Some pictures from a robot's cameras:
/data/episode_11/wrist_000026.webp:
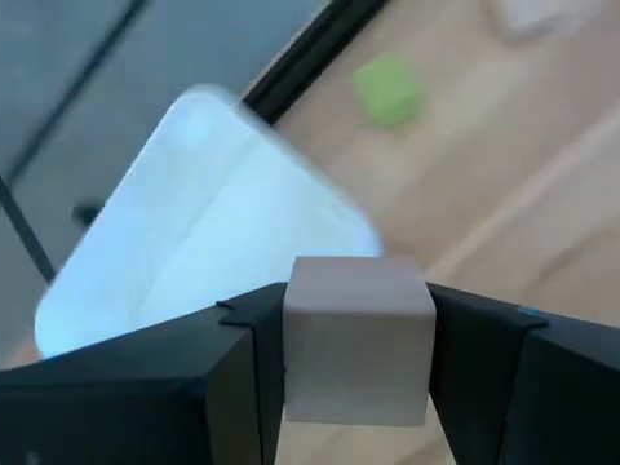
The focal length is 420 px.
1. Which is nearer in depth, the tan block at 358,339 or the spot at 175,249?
tan block at 358,339
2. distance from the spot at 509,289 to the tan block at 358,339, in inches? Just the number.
7.0
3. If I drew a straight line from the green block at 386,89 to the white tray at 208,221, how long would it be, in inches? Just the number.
6.3
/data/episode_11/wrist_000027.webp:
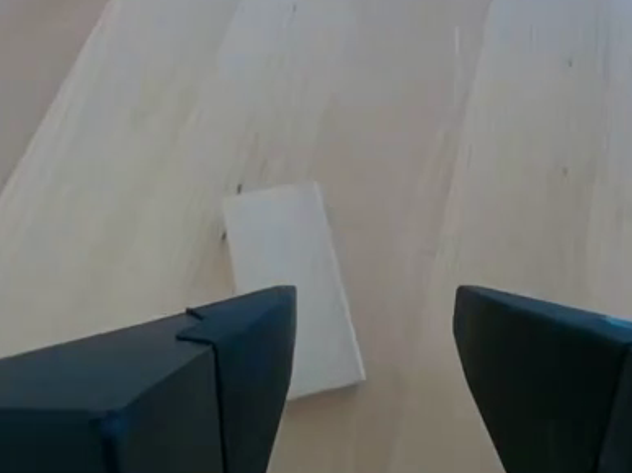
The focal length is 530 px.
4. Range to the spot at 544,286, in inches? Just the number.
6.5
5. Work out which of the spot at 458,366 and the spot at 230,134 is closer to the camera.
spot at 458,366
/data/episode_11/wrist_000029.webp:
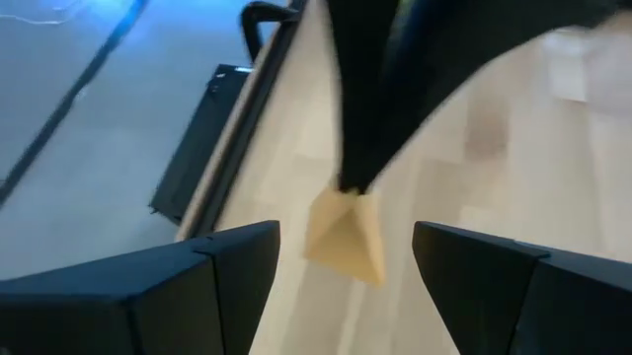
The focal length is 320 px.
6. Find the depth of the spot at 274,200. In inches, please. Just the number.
13.6
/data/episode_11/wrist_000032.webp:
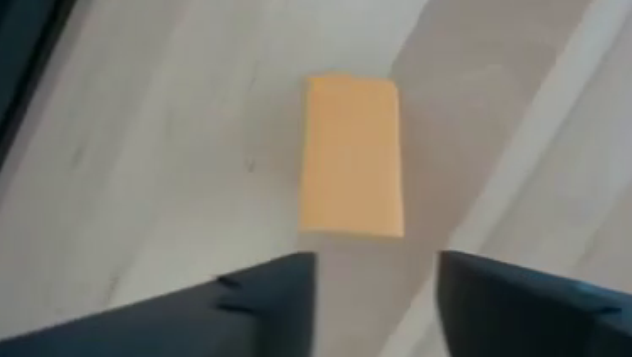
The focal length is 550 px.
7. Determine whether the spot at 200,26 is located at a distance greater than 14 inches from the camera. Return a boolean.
False
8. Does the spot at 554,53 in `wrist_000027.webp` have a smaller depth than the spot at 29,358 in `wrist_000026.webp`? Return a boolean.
True
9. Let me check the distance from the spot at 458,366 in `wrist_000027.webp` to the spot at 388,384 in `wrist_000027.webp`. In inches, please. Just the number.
0.8
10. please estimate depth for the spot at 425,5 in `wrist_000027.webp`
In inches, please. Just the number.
8.0
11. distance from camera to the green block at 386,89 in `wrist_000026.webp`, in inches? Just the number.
9.6
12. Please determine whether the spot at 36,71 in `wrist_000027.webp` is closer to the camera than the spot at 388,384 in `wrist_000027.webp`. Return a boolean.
False
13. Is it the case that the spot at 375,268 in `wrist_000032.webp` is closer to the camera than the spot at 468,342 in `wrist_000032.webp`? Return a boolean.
False
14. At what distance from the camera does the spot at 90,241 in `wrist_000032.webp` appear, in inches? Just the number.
7.4
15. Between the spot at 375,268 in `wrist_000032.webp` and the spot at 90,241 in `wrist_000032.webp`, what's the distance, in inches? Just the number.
3.9
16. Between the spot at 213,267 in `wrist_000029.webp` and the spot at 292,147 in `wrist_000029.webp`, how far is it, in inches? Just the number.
12.6
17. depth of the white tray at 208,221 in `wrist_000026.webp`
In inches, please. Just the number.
12.4
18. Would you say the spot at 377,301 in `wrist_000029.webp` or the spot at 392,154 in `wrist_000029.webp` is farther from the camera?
spot at 377,301 in `wrist_000029.webp`
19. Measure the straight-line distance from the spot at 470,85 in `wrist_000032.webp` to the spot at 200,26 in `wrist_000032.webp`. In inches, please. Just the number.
3.6
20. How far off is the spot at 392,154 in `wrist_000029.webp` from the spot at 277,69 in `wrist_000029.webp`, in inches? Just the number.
13.6
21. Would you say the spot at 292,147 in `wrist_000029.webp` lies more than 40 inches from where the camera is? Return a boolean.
False
